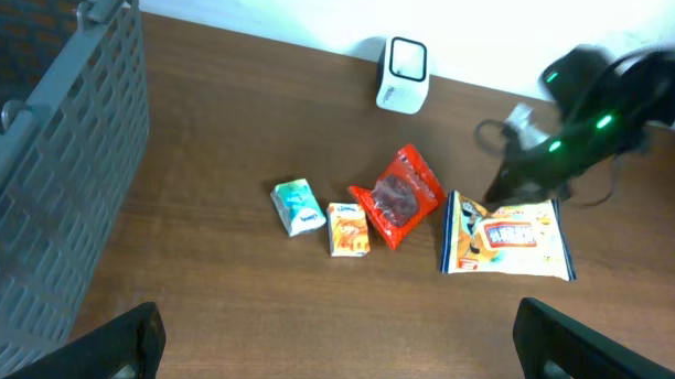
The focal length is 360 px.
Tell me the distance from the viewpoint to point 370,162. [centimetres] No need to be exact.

61

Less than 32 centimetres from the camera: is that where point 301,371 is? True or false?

False

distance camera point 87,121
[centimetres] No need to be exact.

29

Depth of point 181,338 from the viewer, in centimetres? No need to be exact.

41

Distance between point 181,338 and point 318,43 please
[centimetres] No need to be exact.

58

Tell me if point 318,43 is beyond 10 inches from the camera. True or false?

True

